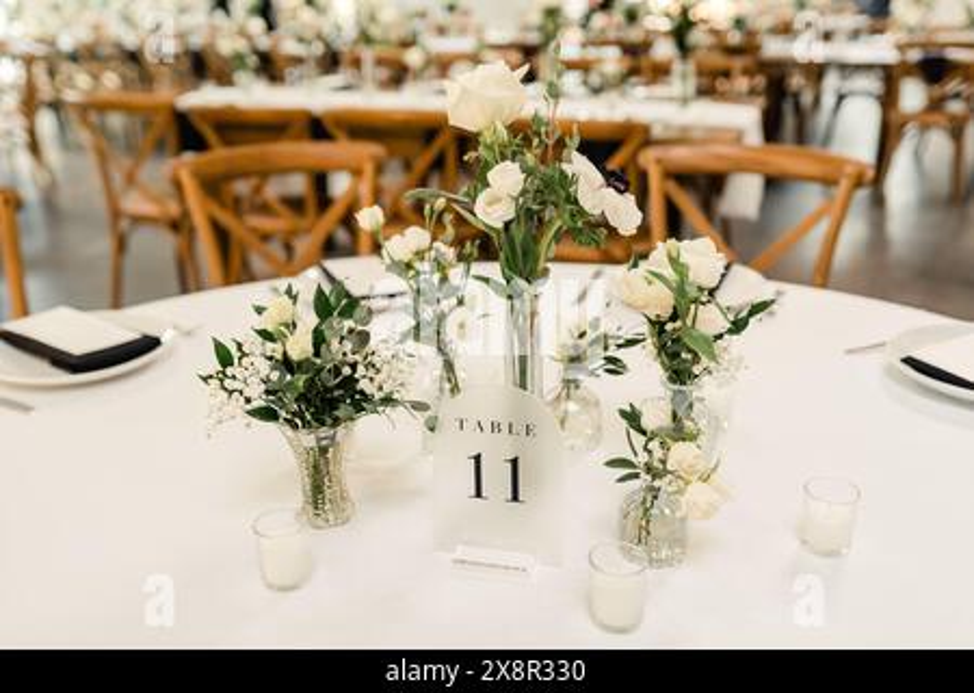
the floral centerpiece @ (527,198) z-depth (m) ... 1.23
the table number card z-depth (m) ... 1.27
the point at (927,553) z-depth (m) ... 1.28
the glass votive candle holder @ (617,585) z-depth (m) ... 1.17
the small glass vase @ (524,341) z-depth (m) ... 1.34
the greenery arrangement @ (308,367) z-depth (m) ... 1.23
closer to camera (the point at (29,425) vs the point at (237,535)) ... point at (237,535)
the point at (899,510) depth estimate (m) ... 1.35
